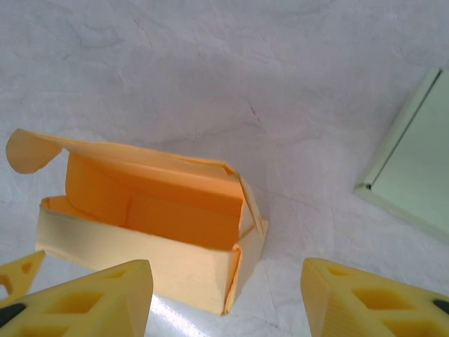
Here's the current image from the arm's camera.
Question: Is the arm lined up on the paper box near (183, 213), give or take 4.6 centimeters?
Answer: No.

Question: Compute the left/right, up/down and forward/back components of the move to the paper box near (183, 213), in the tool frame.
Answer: Left: 4.0 centimeters, down: 9.1 centimeters, forward: 16.2 centimeters.

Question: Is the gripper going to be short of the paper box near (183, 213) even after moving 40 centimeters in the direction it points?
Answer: No.

